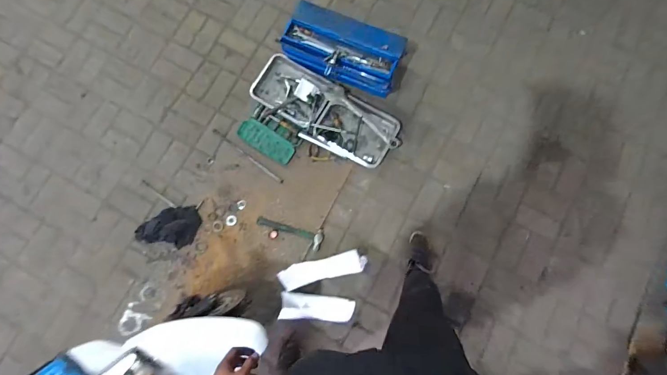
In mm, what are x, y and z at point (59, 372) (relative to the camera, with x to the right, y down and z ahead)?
(-569, 385, 650)

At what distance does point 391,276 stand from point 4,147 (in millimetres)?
2006

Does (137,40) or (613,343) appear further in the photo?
(137,40)

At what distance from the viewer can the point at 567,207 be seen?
58.39 inches

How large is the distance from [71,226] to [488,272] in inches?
79.98

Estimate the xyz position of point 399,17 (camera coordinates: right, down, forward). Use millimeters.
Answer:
(342, -877, 1627)

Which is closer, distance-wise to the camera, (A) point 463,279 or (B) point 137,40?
(A) point 463,279

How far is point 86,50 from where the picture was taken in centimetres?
161.9

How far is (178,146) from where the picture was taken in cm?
156.1

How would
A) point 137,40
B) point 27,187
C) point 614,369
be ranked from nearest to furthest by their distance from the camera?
point 614,369, point 27,187, point 137,40

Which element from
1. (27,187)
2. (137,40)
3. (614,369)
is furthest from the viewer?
(137,40)

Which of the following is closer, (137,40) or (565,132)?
(565,132)

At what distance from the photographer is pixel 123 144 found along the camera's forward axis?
1530mm

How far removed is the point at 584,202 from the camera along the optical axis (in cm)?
146.3

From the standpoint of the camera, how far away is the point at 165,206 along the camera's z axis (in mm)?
1524

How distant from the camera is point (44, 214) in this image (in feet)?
5.04

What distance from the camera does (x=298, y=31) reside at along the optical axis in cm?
143.9

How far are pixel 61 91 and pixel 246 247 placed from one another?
1.29 meters

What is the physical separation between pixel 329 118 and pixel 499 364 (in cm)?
131.9

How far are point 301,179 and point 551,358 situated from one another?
139.6cm

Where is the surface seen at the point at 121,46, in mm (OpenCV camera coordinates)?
(-1138, -754, 1667)

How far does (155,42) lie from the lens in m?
1.68

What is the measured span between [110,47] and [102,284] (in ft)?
4.02
